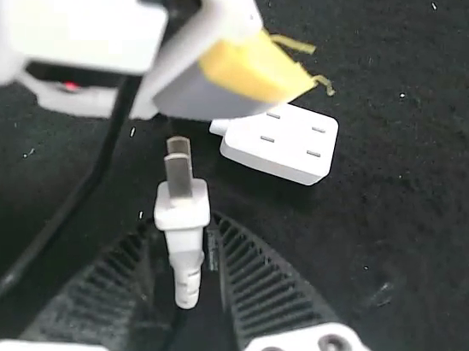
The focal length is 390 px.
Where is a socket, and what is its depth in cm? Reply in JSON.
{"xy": [278, 143], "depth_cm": 16.9}
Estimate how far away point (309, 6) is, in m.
0.21
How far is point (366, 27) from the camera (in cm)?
21.3
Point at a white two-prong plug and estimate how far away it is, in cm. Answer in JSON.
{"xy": [179, 207], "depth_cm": 11.6}
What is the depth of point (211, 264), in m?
0.12
